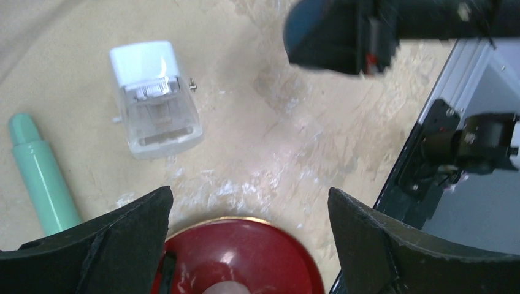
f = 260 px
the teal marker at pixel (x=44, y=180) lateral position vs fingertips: left: 9.0 in
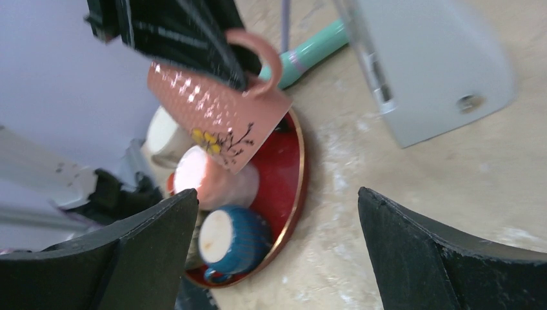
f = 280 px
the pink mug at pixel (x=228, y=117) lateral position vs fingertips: left: 1.3 in
